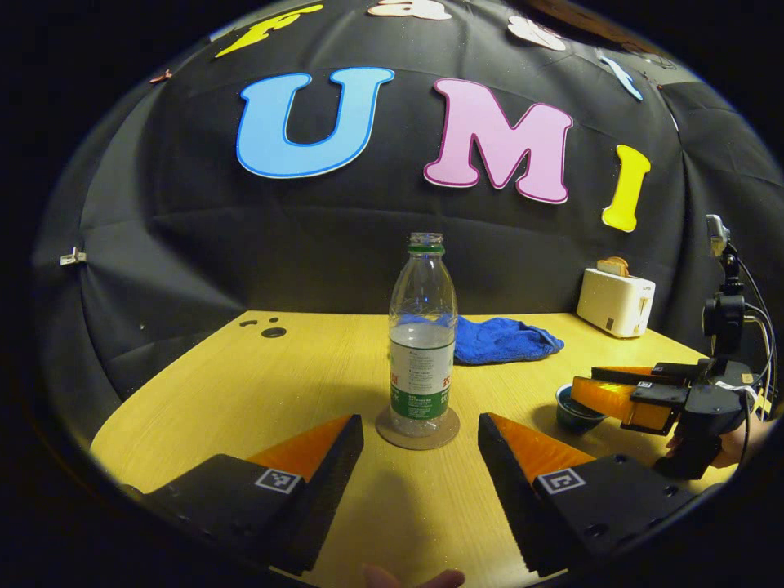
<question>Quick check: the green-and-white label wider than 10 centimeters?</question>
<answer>no</answer>
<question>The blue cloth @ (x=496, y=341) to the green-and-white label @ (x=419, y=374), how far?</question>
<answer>about 29.2 centimeters</answer>
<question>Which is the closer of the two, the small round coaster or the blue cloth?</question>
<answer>the small round coaster</answer>
